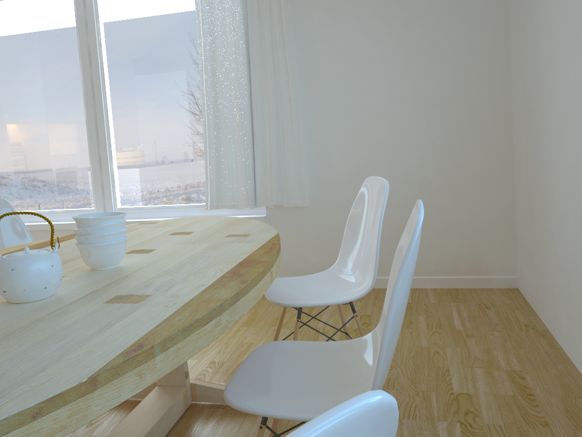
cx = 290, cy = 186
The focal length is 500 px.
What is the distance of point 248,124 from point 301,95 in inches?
16.7

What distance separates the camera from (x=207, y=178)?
147 inches

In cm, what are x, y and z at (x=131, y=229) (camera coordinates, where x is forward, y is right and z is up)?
(223, -71, -19)

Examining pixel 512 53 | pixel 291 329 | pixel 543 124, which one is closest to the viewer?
pixel 543 124

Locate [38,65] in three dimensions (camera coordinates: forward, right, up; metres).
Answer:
(4.10, -2.06, 0.99)

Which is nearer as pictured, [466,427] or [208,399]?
[466,427]

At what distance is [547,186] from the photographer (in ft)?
8.26

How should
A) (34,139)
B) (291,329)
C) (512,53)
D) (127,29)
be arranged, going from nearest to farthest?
(291,329)
(512,53)
(127,29)
(34,139)

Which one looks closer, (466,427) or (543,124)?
(466,427)

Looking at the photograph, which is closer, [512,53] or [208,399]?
[208,399]

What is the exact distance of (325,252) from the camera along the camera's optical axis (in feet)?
11.9

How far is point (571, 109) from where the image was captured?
2107 millimetres

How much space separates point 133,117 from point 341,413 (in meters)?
3.94

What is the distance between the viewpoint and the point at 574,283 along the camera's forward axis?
2.18 metres

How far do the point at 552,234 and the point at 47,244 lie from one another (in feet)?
7.53

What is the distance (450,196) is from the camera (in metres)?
3.40

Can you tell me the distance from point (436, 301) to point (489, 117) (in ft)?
4.07

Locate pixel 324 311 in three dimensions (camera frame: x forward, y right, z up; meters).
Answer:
(3.14, 0.21, -0.78)

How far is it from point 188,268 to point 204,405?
0.96 metres

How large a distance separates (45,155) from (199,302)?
3.62m

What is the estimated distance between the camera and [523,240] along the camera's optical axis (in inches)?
123

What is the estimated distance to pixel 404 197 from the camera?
136 inches

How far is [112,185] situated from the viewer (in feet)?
13.2
